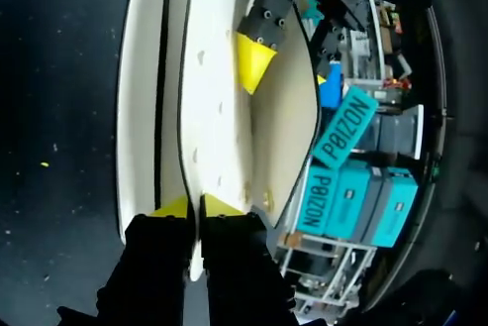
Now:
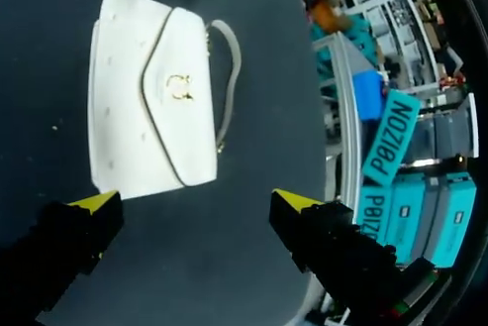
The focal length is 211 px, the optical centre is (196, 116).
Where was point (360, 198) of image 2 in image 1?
[309, 177]
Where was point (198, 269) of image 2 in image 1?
hidden
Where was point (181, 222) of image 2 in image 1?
hidden
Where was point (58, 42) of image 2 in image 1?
out of view
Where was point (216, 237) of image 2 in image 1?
hidden
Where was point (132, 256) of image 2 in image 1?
hidden
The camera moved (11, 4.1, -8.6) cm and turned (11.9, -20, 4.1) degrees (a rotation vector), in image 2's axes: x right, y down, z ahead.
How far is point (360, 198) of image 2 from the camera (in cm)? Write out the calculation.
In image 1: (309, 177)
Lens distortion: too large to triangulate
Depth ≈ 62.9 cm
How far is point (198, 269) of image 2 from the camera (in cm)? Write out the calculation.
In image 1: hidden, so can't triangulate
Depth ≈ 24.1 cm
